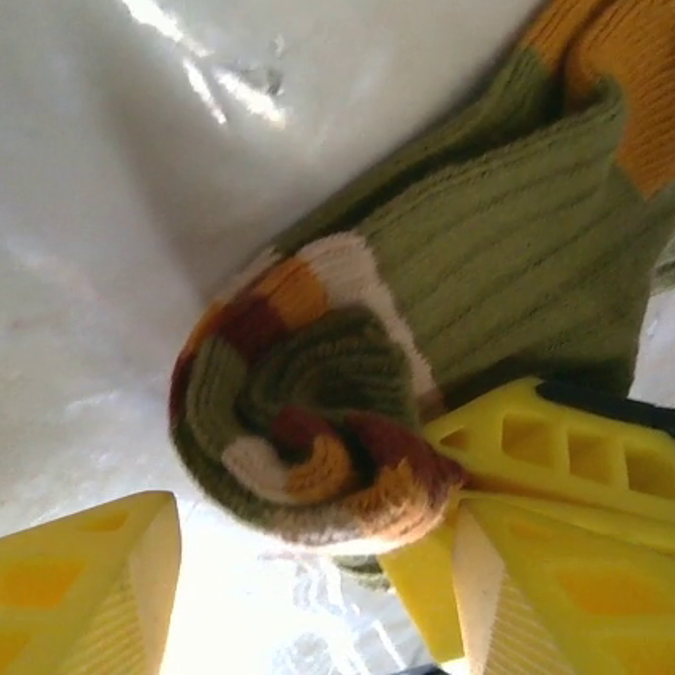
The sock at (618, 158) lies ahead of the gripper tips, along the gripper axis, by 5 centimeters.
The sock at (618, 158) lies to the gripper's right.
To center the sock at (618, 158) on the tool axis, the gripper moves 6 centimeters to the right and 4 centimeters up.
